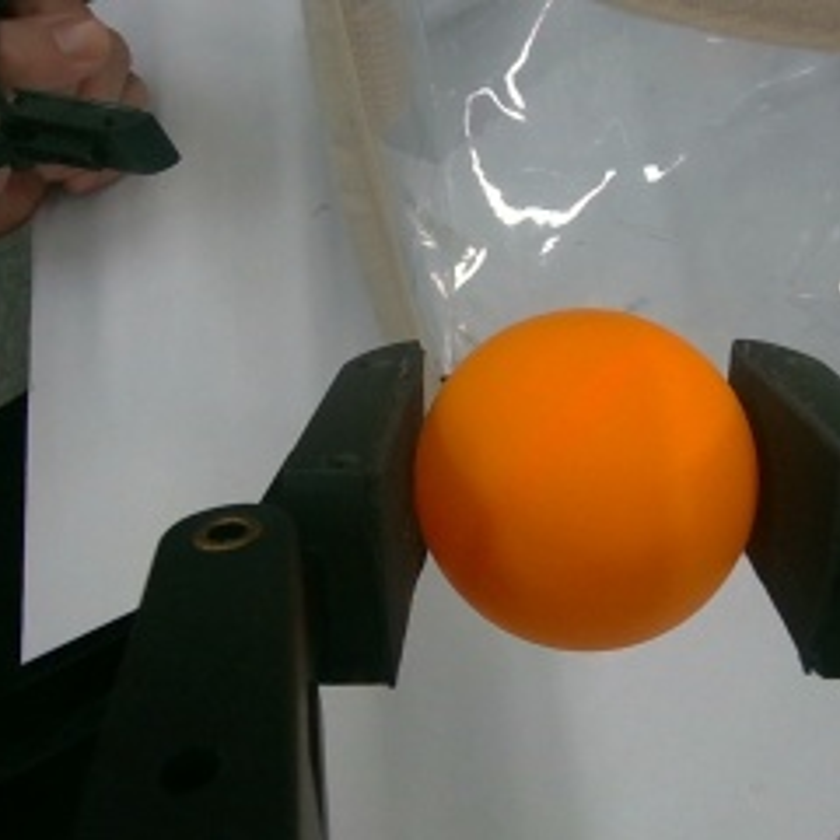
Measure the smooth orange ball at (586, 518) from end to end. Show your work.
Real size ≈ 4.2 cm
Edges: (586, 313), (586, 649)
Size in the image = 649 − 313 = 336 px
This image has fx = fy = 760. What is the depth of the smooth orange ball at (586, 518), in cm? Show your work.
Distance from the camera = focal length × real size / size in the image = 760 × 4.2 / 336 = 9.5 cm
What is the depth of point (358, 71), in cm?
13.0
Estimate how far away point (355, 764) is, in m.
0.257
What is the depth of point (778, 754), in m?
0.246
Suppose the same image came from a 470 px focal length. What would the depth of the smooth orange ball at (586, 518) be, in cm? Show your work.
Distance from the camera = focal length × real size / size in the image = 470 × 4.2 / 336 = 5.9 cm
